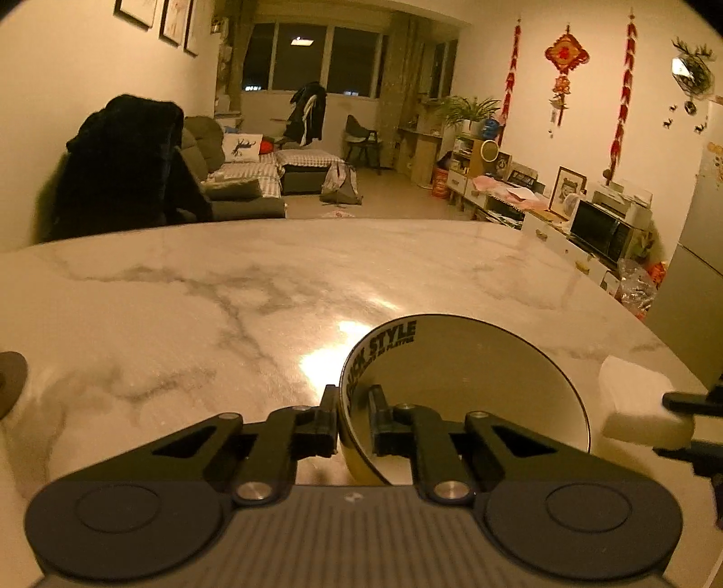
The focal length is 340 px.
Question: Depth reading at the marble table at (181, 317)? (in cm) Roughly is fine. Return JSON.
Answer: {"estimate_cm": 27}

Question: The bowl at (470, 385) is how far from the marble table at (181, 317)? (in cm) Roughly is fine. Return JSON.
Answer: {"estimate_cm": 24}

Question: Estimate depth: the bowl at (470, 385). (in cm) Roughly is fine. Return JSON.
Answer: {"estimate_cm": 17}

Question: Need depth of the point at (323, 31) from the camera. (in cm) Roughly is fine. Return JSON.
Answer: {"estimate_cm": 331}

Question: Is the point at (157, 372) farther from the camera than the point at (90, 193)? Return JSON.
Answer: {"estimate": false}

